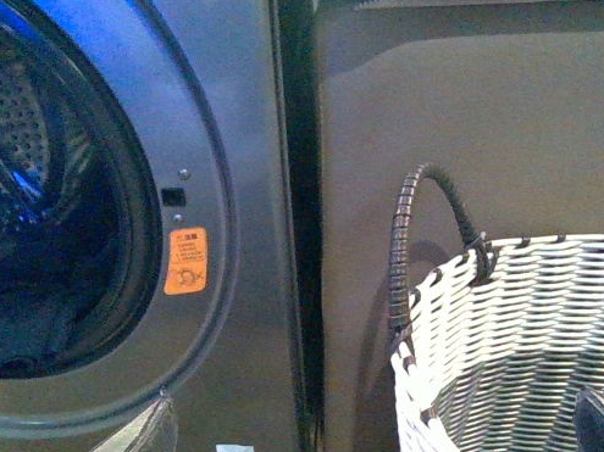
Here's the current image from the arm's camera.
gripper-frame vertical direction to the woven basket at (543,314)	down
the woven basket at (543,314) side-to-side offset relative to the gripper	18.7cm right
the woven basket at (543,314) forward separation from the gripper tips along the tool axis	29.0cm
